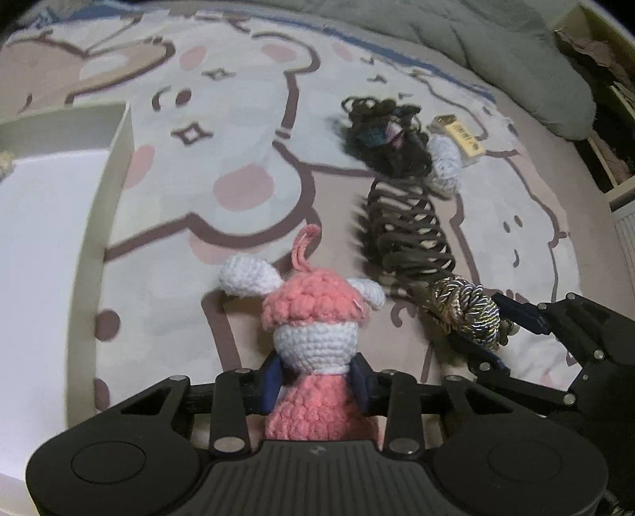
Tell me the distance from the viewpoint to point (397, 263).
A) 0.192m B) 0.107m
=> A
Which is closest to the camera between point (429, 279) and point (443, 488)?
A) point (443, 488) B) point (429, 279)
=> A
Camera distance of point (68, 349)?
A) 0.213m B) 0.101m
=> B
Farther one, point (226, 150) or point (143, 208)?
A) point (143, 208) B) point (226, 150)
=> B
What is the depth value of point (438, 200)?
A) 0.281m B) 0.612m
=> A
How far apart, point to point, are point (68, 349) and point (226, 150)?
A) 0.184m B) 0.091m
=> A
